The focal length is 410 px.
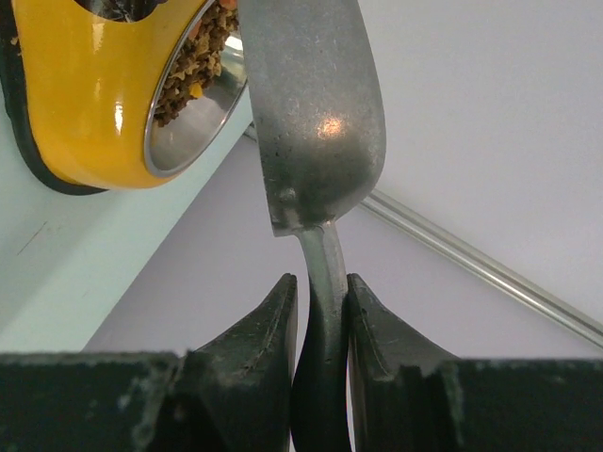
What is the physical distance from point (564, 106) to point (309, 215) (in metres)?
0.406

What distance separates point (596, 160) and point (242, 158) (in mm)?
476

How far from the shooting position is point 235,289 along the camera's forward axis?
588 millimetres

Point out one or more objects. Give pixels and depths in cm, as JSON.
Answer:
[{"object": "yellow feeder", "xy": [78, 104], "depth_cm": 19.0}, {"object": "scoop", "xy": [314, 113], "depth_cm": 10.1}]

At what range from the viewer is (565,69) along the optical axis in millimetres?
361

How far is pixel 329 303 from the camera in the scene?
105 millimetres

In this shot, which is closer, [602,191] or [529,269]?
[602,191]

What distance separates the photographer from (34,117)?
0.194 meters

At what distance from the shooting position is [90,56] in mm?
172

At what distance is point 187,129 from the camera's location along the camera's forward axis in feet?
0.970

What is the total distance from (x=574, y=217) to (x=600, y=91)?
205mm

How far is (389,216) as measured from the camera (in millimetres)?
673

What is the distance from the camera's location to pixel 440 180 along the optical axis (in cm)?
58.5

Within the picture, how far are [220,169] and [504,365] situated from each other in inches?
24.78

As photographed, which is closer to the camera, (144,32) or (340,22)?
(340,22)

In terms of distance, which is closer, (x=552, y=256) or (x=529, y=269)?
(x=552, y=256)

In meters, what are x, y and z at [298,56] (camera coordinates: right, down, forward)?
(-0.001, -0.042, 0.099)

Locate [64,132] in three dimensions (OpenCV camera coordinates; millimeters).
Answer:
(-115, -46, 201)
